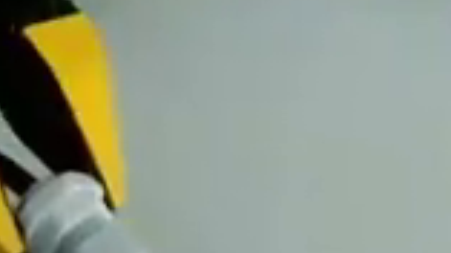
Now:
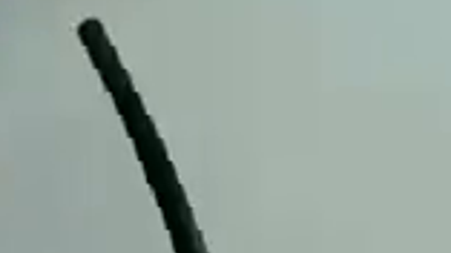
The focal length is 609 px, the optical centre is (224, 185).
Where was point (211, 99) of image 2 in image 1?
[275, 221]
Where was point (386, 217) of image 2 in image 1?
out of view
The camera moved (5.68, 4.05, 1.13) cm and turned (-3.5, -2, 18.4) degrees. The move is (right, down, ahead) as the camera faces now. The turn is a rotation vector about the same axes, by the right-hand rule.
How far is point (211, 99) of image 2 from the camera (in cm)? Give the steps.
In image 1: (275, 221)
Lens distortion: small
Corrected for the turn = (275, 221) rotated by (3.5, 2, -18.4) degrees = (299, 163)
Disparity in x = 299 - 211 = 88 px
Pixels from centre = 299 - 224 = 75 px
Depth = (focal length * move right - pixels from centre * move ahead) / disparity = (609 * 5.68 - 75 * 1.13) / 88 = (3459.12 - 84.75) / 88 = 3374.37 / 88 = 38.3 cm
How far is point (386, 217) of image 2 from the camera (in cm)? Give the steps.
In image 1: out of view, so can't triangulate
Estimated depth ~ 29.1 cm
